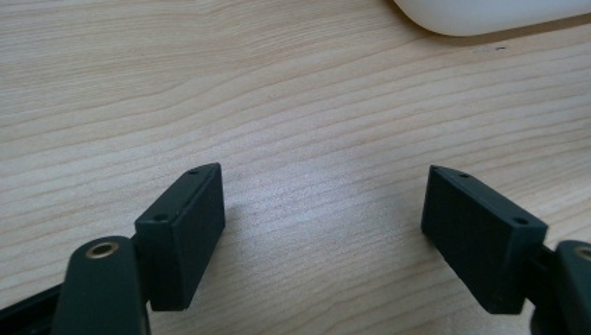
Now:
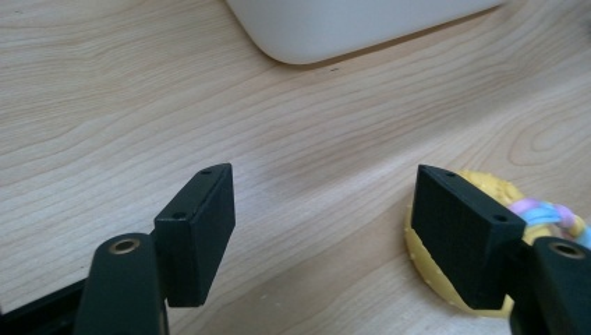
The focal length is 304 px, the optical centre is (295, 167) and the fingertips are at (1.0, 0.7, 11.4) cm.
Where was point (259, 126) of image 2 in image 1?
[401, 107]
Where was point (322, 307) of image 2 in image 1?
out of view
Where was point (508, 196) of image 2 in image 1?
out of view
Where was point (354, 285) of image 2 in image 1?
out of view
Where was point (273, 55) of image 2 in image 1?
[422, 23]
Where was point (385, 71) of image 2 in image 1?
[576, 55]
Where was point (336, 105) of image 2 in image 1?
[507, 92]
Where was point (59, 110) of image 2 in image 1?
[166, 65]
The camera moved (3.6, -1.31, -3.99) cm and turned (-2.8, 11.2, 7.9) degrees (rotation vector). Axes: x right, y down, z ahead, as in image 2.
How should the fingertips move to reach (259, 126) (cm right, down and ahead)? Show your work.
Match in image 1: (401, 107)
Lens distortion: small
Without the rotation = (401, 107) rotated by (2.8, -11.2, -7.9) degrees = (329, 85)
Parallax in x = 329 - 259 = 70 px
Pixels from centre = 329 - 295 = 34 px
Depth = (focal length * move right - pixels from centre * move ahead) / parallax = (304 * 3.6 - 34 * (-3.99)) / 70 = (1094.4 - (-135.66)) / 70 = 1230.06 / 70 = 17.6 cm
Right of the camera = (x - centre x) * depth / focal length = (259 - 295) * 17.6 / 304 = -2.1 cm
Down from the camera = (y - centre y) * depth / focal length = (126 - 167) * 17.6 / 304 = -2.4 cm
From the fingertips = (right, down, depth) - fingertips = (-2.1, -2.4, 17.6) - (1.0, 0.7, 11.4) = (-3.1, -3.1, 6.2) cm
Would closing now pinch that exact spot? no
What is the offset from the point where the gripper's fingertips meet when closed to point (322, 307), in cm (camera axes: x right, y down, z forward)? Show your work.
Match in image 1: out of view, so can't triangulate
Estimated depth: about 13.5 cm
Right of the camera = (x - centre x) * depth / focal length = (322 - 295) * 13.5 / 304 = 1.2 cm
Down from the camera = (y - centre y) * depth / focal length = (307 - 167) * 13.5 / 304 = 6.2 cm
From the fingertips = (right, down, depth) - fingertips = (1.2, 6.2, 13.5) - (1.0, 0.7, 11.4) = (0.2, 5.5, 2.1) cm
Would closing now pinch that exact spot? no
